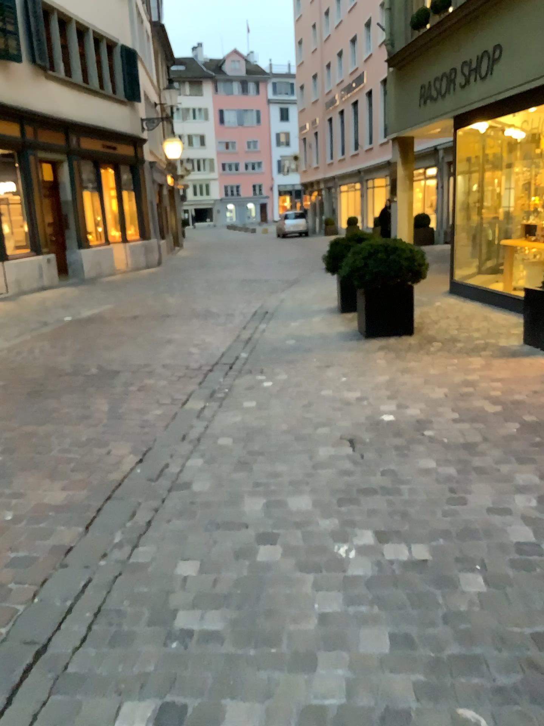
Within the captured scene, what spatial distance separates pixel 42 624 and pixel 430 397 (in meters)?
2.83

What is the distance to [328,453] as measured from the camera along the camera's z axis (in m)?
3.28

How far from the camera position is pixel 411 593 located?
2.05 metres

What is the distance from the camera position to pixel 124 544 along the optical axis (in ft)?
8.11

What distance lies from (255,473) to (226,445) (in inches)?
17.6

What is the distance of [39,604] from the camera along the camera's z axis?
2.11 m

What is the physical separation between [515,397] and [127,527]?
261 cm

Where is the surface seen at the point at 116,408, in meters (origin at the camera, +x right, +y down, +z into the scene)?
(-1.07, 0.37, 4.20)

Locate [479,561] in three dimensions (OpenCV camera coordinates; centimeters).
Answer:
(75, 75, 219)

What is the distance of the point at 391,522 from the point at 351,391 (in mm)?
1863

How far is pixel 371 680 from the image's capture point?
168 centimetres

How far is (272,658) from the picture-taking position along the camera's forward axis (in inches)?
70.4

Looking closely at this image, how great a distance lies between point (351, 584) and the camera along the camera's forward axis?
83.3 inches

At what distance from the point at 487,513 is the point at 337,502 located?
0.64m

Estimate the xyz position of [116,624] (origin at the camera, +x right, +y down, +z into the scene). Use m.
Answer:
(-0.51, 0.88, 1.99)

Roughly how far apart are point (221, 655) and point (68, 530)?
108cm

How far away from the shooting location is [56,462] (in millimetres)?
3334

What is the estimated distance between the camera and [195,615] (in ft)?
6.57
